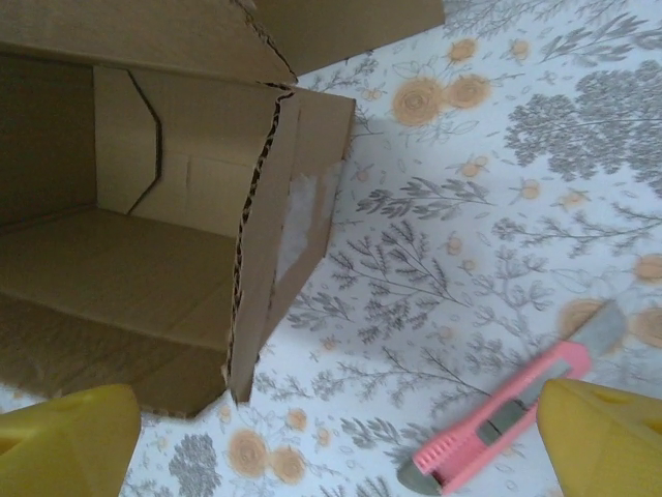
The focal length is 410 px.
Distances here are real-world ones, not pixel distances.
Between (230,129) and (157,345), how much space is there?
206 millimetres

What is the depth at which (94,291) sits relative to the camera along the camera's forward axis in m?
0.238

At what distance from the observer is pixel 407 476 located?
0.971 feet

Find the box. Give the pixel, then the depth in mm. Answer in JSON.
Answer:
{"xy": [93, 259], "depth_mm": 276}

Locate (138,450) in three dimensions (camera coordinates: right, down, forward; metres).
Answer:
(-0.196, 0.203, 0.400)

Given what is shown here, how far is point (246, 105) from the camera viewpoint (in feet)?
1.092

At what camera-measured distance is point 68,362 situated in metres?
0.172

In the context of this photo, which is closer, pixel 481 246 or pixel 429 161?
pixel 481 246

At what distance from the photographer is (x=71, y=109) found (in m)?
0.333

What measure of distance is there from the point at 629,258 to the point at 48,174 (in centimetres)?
43.8

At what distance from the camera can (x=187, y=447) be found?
0.379 m

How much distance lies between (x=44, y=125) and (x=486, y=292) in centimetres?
36.3

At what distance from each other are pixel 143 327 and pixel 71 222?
0.178 metres

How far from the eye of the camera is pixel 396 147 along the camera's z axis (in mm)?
349

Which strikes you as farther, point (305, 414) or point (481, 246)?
point (305, 414)

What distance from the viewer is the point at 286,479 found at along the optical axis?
33.8 centimetres

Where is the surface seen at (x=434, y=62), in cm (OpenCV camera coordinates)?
(8.8, -16.1, 34.8)

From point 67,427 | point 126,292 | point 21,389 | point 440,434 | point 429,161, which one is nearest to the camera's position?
point 67,427
